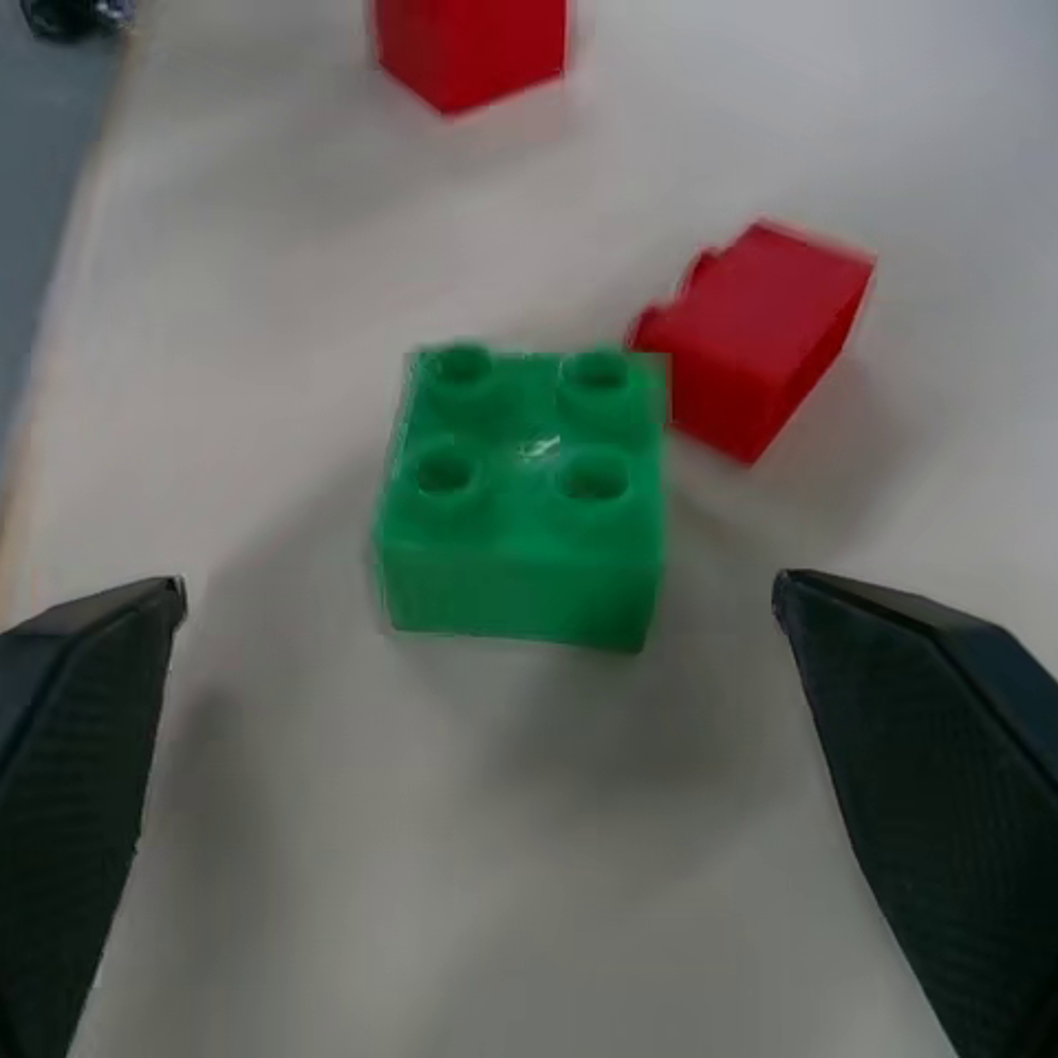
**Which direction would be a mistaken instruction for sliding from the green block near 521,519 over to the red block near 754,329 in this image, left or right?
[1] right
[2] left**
[2]

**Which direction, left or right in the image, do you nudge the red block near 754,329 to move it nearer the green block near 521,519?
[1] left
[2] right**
[1]

